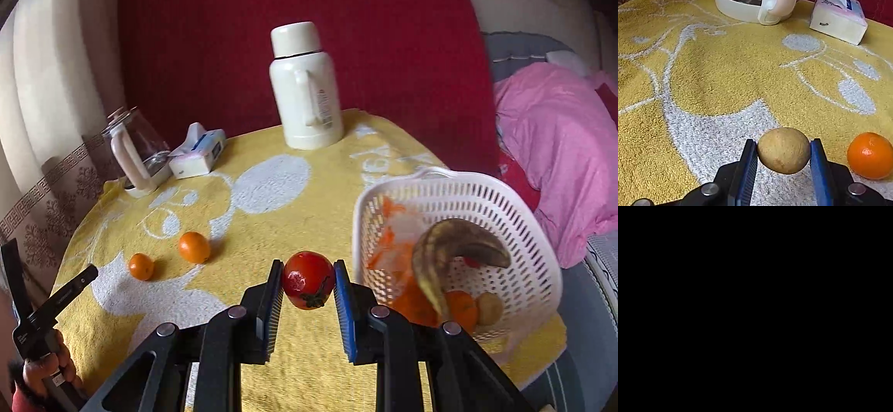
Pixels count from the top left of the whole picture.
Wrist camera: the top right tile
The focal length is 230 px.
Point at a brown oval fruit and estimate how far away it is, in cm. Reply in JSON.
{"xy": [783, 149], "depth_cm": 11.2}
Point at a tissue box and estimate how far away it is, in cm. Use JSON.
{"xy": [838, 14], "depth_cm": 35.4}
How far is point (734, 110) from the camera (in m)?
0.20
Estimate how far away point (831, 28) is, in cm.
36.9
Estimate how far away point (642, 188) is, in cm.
12.1
